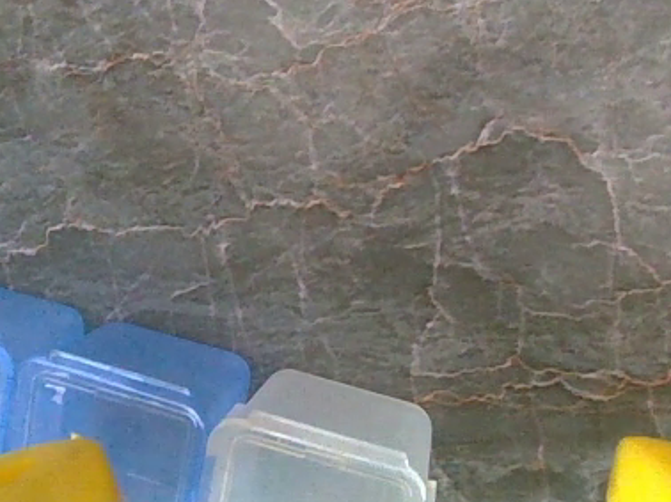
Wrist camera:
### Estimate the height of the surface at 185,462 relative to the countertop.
1.7 cm

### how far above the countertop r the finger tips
1.6 cm

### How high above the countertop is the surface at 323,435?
1.6 cm

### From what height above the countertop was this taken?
10.2 cm

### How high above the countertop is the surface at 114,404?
1.7 cm

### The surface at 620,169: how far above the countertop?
0.0 cm

